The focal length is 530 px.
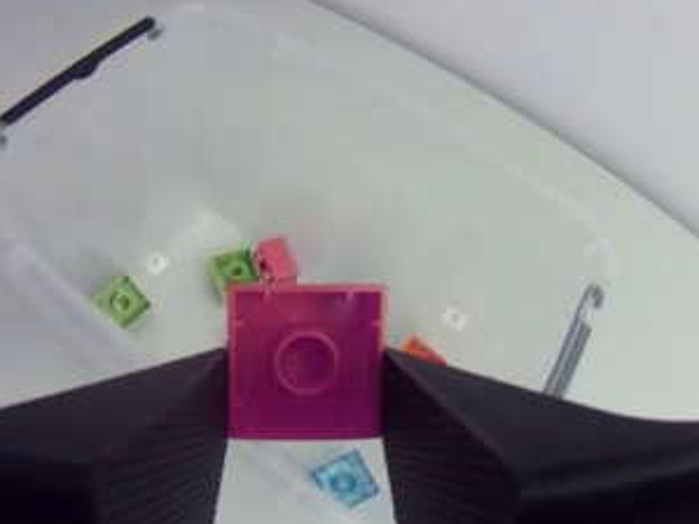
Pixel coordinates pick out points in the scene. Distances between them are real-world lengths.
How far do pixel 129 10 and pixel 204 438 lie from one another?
0.607 meters

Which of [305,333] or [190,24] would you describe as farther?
[190,24]

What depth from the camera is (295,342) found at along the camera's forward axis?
0.102 m

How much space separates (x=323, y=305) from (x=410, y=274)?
0.214 metres

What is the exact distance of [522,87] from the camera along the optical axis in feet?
1.762

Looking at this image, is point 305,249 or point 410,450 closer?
point 410,450

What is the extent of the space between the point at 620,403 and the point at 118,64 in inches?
17.18

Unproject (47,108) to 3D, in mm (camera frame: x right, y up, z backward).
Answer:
(-149, 74, -225)

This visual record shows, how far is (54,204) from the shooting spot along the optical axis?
26.9 centimetres

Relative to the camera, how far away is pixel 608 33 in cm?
43.3

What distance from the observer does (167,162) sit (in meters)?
0.332

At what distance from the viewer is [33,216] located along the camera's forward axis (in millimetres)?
259

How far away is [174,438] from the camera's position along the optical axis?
65 mm

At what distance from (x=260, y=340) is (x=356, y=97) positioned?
0.619 ft

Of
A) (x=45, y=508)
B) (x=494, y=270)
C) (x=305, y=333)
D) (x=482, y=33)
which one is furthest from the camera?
(x=482, y=33)

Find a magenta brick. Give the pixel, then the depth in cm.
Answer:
(305,347), 10.3 cm

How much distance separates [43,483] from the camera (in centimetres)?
3.8

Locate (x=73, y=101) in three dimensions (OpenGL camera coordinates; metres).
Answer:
(-0.141, 0.081, -0.238)
